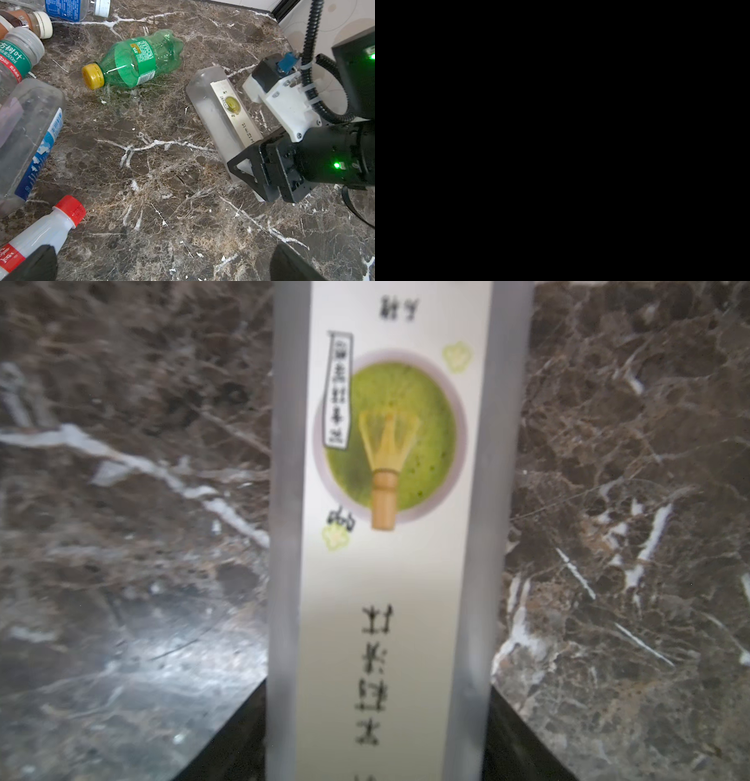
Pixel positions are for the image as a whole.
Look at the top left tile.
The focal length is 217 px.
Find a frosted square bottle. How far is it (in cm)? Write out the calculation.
Location: (220, 109)
Opposite edges: (202, 123), (240, 100)
Span in the image = √((240 − 202)² + (123 − 100)²) = 44 px
Actual span ≈ 6.6 cm
Depth = focal length × actual span / span in the image = 217 × 6.6 / 44 = 32.5 cm
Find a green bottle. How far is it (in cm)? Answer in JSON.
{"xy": [137, 59], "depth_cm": 29.2}
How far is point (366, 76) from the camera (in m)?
0.150
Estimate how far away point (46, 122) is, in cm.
22.1
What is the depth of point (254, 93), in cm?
25.5
